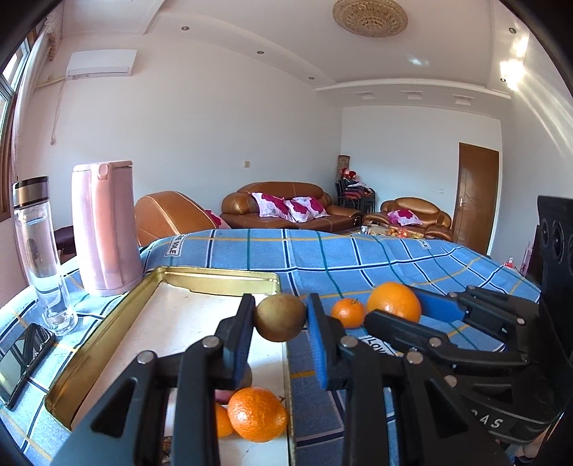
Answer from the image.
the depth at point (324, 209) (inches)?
127 in.
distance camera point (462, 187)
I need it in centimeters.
289 cm.
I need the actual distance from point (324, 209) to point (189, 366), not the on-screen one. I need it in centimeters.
329 cm.
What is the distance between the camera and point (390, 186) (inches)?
149 in.
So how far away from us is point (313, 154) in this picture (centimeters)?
377 cm.
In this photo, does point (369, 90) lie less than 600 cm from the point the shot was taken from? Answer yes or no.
Yes.
